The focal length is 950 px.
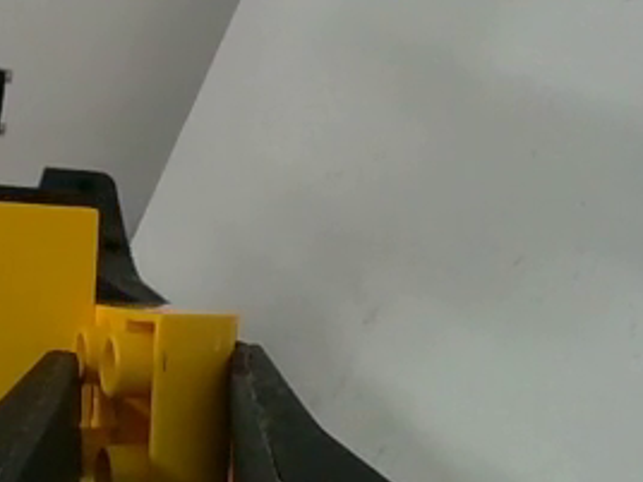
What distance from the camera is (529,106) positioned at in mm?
407

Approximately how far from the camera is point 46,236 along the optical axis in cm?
15.1

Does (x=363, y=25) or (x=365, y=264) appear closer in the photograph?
(x=365, y=264)

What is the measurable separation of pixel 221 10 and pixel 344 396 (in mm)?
400

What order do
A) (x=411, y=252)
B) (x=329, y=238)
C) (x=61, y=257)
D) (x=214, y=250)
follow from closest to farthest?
(x=61, y=257), (x=411, y=252), (x=329, y=238), (x=214, y=250)

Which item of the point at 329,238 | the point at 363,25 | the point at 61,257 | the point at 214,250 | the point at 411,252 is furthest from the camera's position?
the point at 214,250

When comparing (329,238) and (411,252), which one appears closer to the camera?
(411,252)

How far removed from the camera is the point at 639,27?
0.374m

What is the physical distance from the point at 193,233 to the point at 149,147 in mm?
167

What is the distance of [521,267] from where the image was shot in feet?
1.255

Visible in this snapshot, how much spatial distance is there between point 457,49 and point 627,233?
0.144 meters

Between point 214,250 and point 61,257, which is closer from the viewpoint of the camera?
point 61,257

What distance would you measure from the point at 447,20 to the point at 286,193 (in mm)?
131

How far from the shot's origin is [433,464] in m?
0.386

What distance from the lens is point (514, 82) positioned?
419 mm

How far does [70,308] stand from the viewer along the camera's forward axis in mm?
151

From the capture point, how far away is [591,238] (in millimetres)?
361

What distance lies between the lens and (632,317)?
33.7 cm

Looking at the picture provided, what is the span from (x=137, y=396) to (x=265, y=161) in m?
0.440

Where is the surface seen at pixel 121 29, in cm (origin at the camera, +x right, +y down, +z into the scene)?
(-15.2, -16.0, 70.8)

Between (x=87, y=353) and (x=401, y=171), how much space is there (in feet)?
1.090

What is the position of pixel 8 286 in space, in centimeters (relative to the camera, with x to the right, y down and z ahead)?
(-5.1, 0.7, 14.8)

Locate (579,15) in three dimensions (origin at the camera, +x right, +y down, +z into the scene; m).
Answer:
(0.103, -0.091, 0.401)
